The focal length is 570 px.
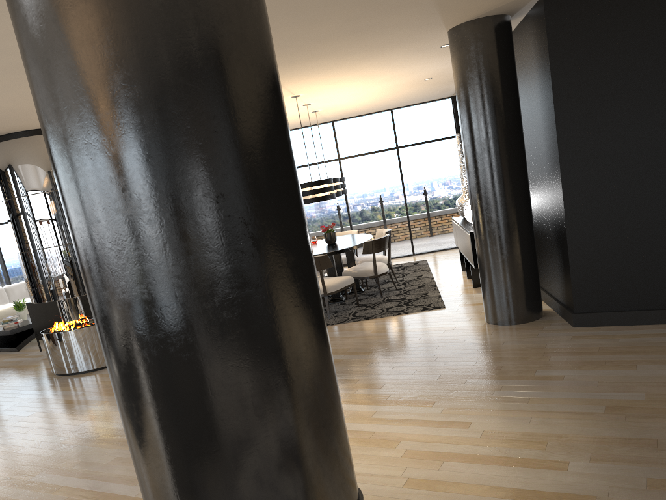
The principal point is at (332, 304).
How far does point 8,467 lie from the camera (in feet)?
14.1

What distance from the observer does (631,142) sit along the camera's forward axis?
177 inches

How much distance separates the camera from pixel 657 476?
8.85ft

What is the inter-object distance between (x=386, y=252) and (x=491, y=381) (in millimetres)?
7098

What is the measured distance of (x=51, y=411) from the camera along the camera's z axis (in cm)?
545

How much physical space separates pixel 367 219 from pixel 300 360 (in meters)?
9.04

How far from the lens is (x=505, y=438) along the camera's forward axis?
332cm

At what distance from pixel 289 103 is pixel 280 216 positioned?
597 cm

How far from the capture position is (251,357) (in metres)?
2.10

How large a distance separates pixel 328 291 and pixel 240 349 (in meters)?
4.99

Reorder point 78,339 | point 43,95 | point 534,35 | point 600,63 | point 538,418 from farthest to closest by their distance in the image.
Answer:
point 78,339 → point 534,35 → point 600,63 → point 538,418 → point 43,95

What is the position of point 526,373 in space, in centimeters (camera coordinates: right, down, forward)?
(142, 50, 423)

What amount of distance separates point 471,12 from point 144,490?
4353 mm

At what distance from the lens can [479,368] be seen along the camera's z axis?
14.7ft

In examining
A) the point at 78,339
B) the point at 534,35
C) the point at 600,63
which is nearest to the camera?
the point at 600,63

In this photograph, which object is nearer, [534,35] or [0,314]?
[534,35]

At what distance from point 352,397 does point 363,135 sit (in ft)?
24.3

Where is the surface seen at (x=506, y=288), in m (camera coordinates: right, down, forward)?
(1.63, -0.16, 5.39)

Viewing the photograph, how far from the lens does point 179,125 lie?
6.27 ft

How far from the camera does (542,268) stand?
6.00 m

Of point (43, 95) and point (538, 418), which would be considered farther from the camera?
point (538, 418)

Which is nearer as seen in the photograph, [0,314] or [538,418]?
[538,418]

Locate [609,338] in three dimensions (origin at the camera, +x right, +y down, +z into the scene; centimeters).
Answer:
(222, 27, 462)
